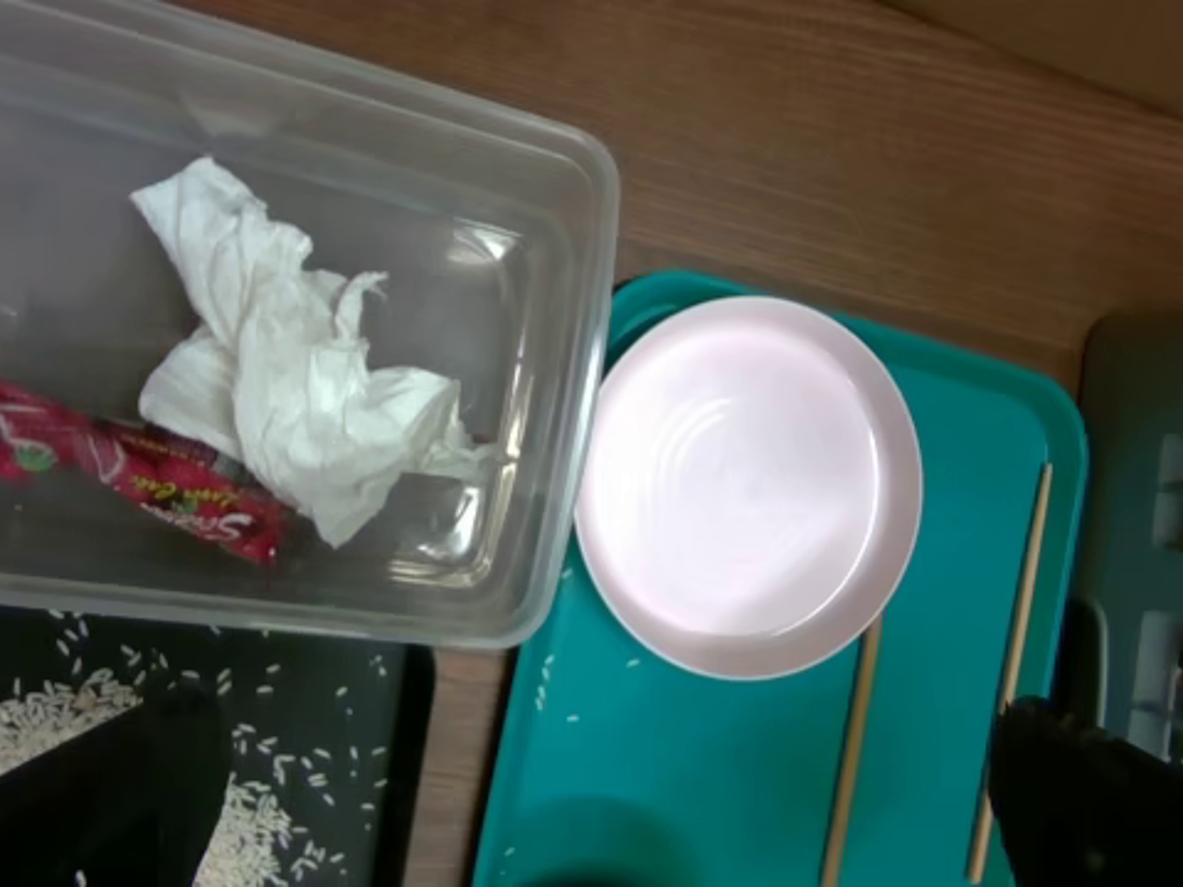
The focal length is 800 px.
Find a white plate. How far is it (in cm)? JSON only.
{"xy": [750, 501], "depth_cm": 40.8}
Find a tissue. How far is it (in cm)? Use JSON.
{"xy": [262, 385], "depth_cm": 30.0}
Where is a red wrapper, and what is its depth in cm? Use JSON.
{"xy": [28, 434], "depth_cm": 30.0}
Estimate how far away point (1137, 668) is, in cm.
42.0
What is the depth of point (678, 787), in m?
0.400
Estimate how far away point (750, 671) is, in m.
0.397
